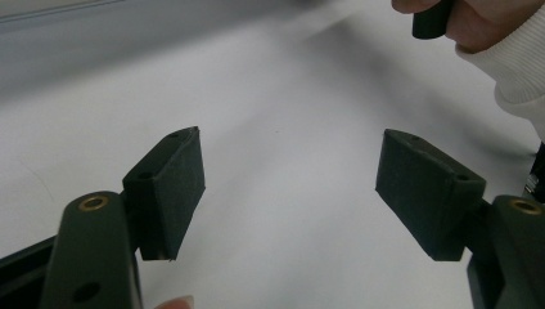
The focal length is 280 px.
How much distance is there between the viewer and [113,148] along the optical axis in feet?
0.463

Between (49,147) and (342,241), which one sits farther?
(342,241)

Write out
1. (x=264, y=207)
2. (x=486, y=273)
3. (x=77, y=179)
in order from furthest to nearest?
(x=264, y=207), (x=77, y=179), (x=486, y=273)

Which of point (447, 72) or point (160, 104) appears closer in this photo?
point (160, 104)

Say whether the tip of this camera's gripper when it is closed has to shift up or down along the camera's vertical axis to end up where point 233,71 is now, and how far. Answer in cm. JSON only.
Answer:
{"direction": "up", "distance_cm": 5.2}

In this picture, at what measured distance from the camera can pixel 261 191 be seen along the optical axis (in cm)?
16.3

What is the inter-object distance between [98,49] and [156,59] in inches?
1.22

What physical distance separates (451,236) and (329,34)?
21.5cm

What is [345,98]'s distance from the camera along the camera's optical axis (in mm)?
223

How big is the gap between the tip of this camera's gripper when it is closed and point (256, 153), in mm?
66

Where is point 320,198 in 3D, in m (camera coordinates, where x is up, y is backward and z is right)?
(-0.028, -0.176, 0.030)

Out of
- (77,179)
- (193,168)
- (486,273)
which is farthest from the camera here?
(77,179)

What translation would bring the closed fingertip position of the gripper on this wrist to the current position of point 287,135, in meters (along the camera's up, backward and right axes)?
(0.008, -0.078, 0.005)

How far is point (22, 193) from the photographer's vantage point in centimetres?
11.9

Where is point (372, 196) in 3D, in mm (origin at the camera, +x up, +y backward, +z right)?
(-29, -193, 69)

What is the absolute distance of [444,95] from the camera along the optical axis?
0.283 meters

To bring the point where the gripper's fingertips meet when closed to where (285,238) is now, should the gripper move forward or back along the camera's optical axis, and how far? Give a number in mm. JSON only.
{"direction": "forward", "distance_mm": 49}

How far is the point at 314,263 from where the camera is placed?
0.157m

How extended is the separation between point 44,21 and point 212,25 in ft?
0.320

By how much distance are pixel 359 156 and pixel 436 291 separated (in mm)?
101

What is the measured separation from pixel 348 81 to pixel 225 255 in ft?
0.556

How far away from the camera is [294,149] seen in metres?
0.184

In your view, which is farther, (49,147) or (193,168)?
(49,147)

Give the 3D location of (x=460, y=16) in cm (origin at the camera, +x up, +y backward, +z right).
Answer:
(9.7, -19.5, 13.2)

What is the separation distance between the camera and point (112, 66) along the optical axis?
0.521 ft

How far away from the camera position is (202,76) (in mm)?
180

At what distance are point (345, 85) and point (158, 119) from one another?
148mm
